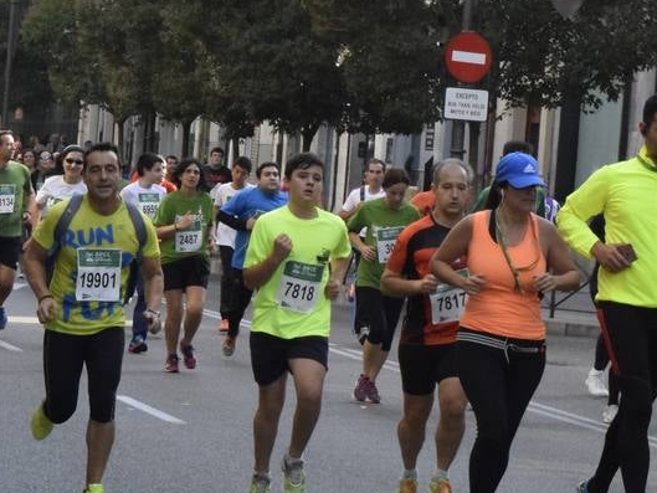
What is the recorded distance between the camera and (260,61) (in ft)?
136

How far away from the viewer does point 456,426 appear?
11.8m

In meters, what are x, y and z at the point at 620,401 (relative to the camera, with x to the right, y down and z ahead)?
(1.23, 0.65, 11.22)

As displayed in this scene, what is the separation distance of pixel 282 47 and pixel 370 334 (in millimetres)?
22957

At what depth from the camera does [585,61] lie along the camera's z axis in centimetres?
3441

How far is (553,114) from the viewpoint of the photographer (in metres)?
43.4

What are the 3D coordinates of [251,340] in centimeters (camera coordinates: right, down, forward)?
(-35, 43, 1232)

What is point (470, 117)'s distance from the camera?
29.9 metres

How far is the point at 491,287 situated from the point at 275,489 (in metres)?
2.16

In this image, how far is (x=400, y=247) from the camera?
12.5m

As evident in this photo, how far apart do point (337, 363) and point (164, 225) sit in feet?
6.94

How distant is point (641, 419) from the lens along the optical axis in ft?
36.3

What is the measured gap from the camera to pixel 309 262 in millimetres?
12277

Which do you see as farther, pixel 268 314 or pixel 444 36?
pixel 444 36

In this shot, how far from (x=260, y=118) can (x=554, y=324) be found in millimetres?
14563

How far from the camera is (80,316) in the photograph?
11.9 meters

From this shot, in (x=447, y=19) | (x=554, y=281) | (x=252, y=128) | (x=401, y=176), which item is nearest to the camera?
(x=554, y=281)

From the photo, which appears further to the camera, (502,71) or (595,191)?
(502,71)

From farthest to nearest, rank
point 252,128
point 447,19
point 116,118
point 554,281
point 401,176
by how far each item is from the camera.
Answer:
1. point 116,118
2. point 252,128
3. point 447,19
4. point 401,176
5. point 554,281

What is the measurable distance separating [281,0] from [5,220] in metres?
19.9

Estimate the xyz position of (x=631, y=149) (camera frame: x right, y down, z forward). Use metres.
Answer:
(4.58, -1.47, 40.29)

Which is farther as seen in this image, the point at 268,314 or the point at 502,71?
the point at 502,71

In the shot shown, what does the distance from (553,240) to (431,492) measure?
1381 millimetres
